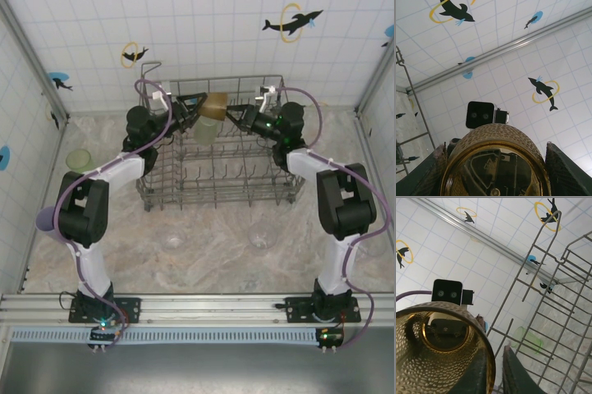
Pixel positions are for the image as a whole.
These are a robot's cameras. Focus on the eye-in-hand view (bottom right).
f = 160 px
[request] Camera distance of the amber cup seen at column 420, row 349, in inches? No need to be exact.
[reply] Approximately 5 in
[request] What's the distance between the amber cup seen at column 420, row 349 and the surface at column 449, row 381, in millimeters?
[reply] Approximately 35 mm
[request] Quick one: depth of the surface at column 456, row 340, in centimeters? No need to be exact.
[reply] Approximately 14 cm
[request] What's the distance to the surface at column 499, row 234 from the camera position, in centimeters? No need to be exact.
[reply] Approximately 65 cm
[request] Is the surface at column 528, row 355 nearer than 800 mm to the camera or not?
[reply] Yes
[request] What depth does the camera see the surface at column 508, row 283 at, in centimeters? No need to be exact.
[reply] Approximately 77 cm
